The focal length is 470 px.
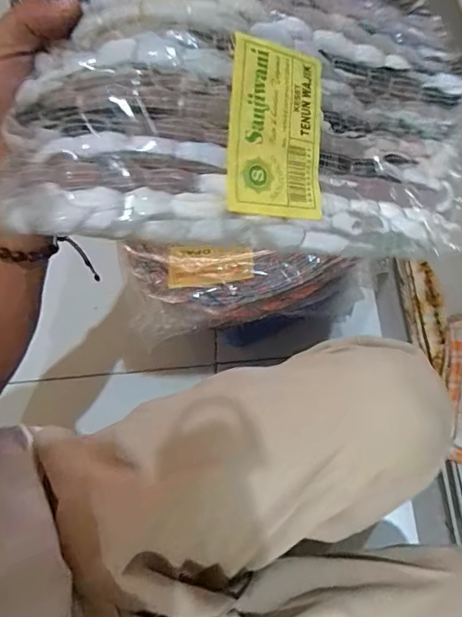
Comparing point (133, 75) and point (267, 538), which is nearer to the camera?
point (133, 75)

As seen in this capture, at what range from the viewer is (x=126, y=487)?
38.2cm

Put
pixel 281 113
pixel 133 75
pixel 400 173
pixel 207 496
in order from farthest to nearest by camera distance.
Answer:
pixel 207 496 > pixel 400 173 > pixel 281 113 > pixel 133 75

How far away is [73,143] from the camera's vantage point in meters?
0.246

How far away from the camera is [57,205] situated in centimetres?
24.8

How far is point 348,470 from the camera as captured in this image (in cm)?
33.0

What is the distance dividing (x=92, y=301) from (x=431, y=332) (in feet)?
1.869

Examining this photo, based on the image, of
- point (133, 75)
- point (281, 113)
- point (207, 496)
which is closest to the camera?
point (133, 75)

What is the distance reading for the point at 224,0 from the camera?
0.240m

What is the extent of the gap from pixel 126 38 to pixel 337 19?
0.448ft

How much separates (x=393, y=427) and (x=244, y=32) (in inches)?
10.40

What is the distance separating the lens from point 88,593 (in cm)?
40.1

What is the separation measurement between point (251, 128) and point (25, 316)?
0.867ft

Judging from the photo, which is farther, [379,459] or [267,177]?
[379,459]

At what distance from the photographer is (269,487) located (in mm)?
346

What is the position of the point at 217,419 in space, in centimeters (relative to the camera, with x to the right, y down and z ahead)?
(-0.4, 7.6, 37.0)

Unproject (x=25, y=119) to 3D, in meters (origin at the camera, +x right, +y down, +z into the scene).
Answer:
(-0.108, -0.107, 0.258)

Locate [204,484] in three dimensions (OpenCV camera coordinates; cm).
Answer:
(-1.3, 11.6, 35.7)

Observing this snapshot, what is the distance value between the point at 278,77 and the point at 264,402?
0.735 ft

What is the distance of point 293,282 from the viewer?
546 mm

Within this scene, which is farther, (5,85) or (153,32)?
(5,85)

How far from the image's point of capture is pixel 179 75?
23.7cm

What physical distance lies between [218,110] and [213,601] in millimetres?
359
